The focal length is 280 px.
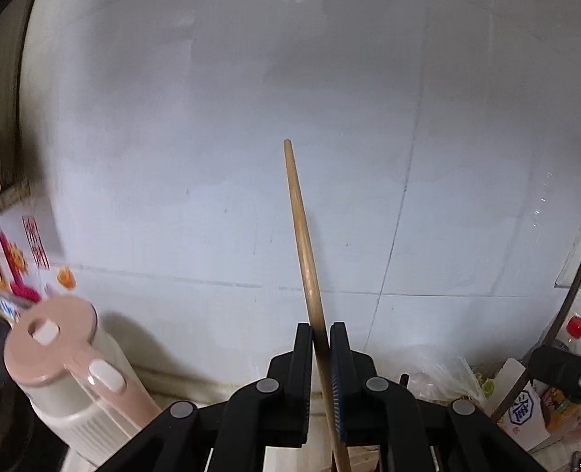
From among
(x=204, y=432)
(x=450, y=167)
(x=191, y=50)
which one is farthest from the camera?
(x=450, y=167)

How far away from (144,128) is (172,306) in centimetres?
19.5

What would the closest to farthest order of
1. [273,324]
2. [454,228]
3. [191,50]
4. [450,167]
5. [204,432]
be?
[204,432]
[191,50]
[450,167]
[454,228]
[273,324]

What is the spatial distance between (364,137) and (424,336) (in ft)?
0.788

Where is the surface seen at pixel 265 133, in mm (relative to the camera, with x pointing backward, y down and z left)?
(-208, -80, 20)

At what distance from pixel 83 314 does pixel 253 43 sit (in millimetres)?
285

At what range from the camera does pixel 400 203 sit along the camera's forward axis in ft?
0.738

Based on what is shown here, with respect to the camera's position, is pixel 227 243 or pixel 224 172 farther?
pixel 227 243

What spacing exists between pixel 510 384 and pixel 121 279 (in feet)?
1.545

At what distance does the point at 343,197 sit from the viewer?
22.7cm

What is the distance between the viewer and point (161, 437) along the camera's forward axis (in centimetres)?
5.4

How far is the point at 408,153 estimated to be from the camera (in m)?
0.205

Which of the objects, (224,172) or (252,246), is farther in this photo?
(252,246)

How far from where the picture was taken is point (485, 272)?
247 mm

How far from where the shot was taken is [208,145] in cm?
21.5

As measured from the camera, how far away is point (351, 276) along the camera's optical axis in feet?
0.856

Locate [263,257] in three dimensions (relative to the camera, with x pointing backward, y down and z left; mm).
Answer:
(-258, 20, 25)

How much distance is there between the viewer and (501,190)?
0.206 m

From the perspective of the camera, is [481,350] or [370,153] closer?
[370,153]

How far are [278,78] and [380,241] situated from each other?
0.163 meters

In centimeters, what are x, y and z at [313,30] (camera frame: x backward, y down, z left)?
(-16.8, -15.6, -1.2)

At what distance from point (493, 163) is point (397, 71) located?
4.71 inches

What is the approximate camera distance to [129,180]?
231 millimetres
